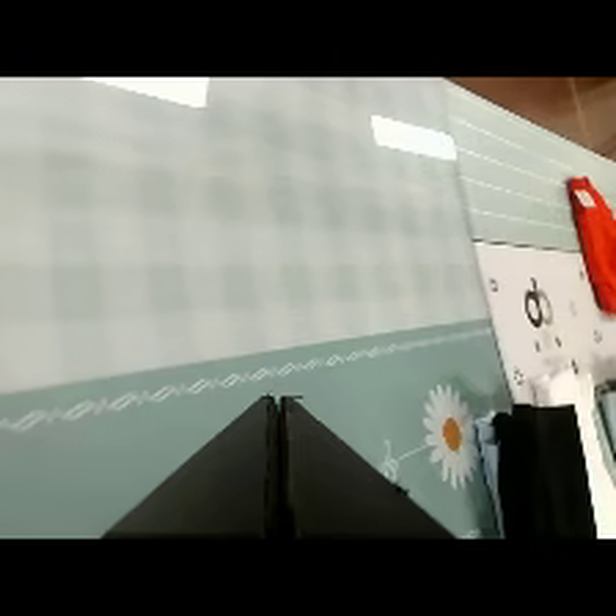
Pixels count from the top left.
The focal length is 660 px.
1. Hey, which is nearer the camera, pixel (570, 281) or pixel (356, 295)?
Pixel (356, 295)
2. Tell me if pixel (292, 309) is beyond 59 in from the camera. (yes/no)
No
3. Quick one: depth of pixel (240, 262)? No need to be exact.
23 in
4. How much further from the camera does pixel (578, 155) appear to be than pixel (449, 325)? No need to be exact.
23 in
